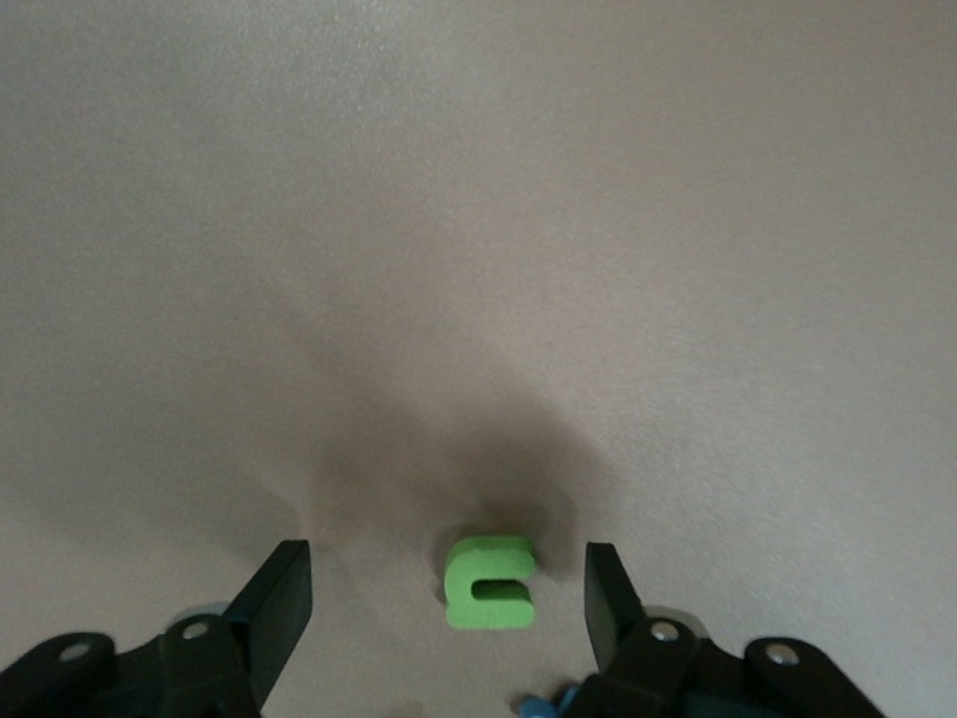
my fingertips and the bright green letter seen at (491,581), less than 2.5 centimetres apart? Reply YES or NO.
YES.
